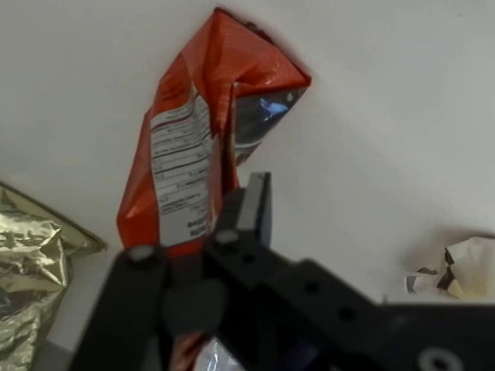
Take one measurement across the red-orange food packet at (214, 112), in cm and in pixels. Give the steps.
Physical size ≈ 13.0 cm
Endpoints: (125, 246), (265, 36)
Size in the image = √((265 - 125)² + (246 - 36)²) = 252 px
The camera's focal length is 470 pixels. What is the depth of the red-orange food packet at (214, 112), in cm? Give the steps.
Depth = focal length · physical size / size in the image = 470 · 13.0 / 252 = 24.2 cm
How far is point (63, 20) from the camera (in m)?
0.294
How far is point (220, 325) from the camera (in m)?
0.116
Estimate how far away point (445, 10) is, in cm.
23.6
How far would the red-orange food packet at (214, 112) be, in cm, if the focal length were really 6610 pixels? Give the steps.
Depth = focal length · physical size / size in the image = 6610 · 13.0 / 252 = 341.0 cm
